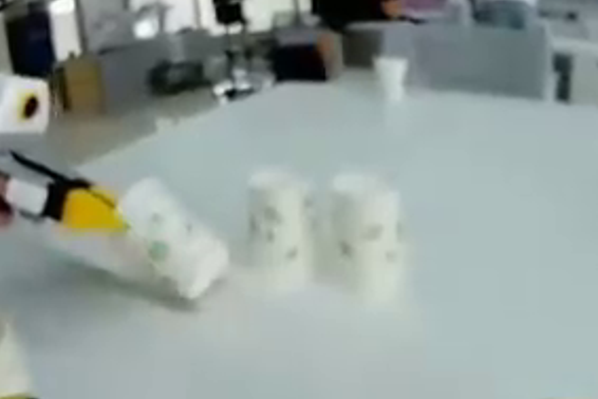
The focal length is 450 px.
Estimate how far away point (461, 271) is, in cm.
35.9
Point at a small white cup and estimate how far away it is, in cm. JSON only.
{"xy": [391, 70], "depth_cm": 93.7}
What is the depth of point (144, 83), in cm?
545.5
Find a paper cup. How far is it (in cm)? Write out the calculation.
Pixel: (184, 254)
Edge pixels: (122, 196), (215, 282)
Size in the image = sqrt((215 - 122)^2 + (282 - 196)^2) = 127 px
Real size: about 9.9 cm
Depth = focal length * real size / size in the image = 450 * 9.9 / 127 = 35.1 cm
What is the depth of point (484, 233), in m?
0.413
